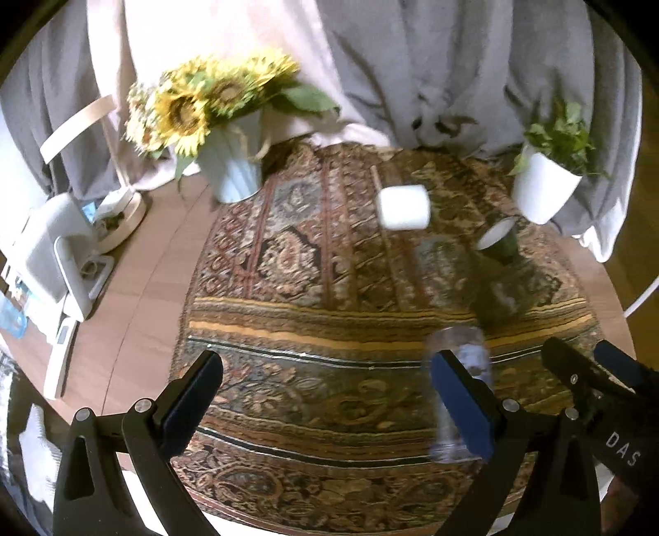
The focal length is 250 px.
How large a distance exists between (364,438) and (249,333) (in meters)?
0.171

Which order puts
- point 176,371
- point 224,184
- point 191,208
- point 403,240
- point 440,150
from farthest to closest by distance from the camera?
point 440,150 > point 191,208 > point 224,184 > point 403,240 > point 176,371

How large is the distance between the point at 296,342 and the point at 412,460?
0.178 metres

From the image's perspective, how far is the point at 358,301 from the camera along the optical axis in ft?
0.989

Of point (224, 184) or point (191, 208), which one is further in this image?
point (191, 208)

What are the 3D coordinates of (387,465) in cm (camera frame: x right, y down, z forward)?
(5.9, 17.8, 19.0)

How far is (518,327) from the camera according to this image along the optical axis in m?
0.265

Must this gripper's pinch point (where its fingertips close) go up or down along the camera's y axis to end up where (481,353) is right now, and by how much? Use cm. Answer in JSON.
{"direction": "down", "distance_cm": 3.0}

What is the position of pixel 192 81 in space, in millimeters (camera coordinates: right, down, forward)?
(-168, -250, 211)

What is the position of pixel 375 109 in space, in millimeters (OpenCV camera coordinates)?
(108, -377, 462)

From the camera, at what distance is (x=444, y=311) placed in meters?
0.288

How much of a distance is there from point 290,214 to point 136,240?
0.325m

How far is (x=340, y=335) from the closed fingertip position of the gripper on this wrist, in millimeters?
149

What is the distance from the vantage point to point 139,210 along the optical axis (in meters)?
0.420

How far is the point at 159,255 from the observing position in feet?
1.209

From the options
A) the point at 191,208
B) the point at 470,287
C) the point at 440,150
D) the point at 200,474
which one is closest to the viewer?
the point at 200,474

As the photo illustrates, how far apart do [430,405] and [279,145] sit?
532mm

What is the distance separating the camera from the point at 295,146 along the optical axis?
1.661ft

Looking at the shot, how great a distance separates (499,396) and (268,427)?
0.256 m

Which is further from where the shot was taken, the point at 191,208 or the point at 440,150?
the point at 440,150

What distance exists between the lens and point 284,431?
0.705 ft

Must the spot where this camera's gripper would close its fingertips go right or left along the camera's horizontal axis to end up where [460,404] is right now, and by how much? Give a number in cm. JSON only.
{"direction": "right", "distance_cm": 4.9}

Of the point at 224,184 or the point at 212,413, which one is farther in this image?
the point at 224,184

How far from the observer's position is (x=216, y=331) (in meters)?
0.281

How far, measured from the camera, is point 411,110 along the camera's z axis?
1.265 ft

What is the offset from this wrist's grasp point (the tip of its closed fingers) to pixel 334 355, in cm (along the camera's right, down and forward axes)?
(0.9, 4.6, 13.3)

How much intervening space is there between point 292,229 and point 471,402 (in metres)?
0.349
